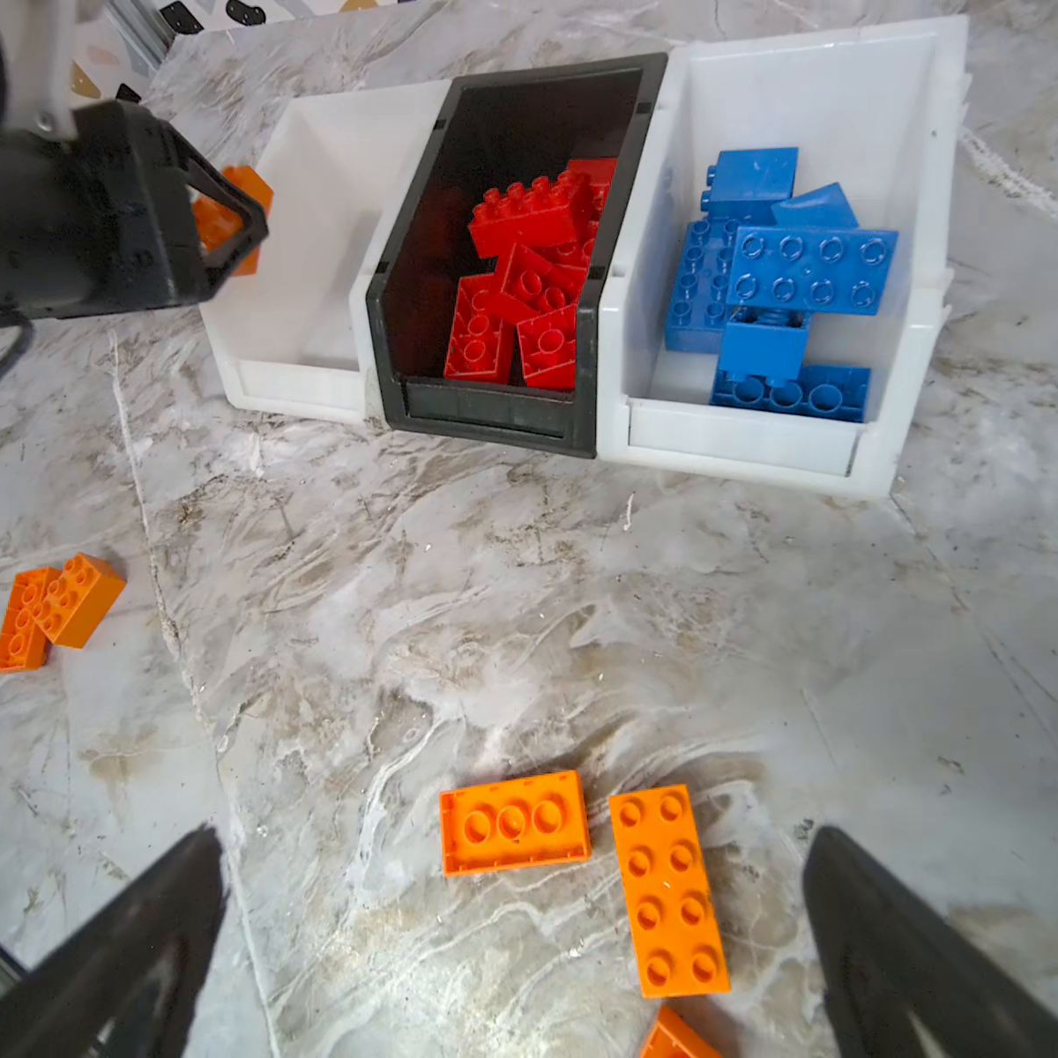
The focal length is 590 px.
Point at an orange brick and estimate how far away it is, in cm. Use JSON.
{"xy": [512, 824], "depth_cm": 25.7}
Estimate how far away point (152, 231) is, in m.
0.224
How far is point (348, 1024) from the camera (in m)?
0.259
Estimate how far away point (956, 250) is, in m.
0.289
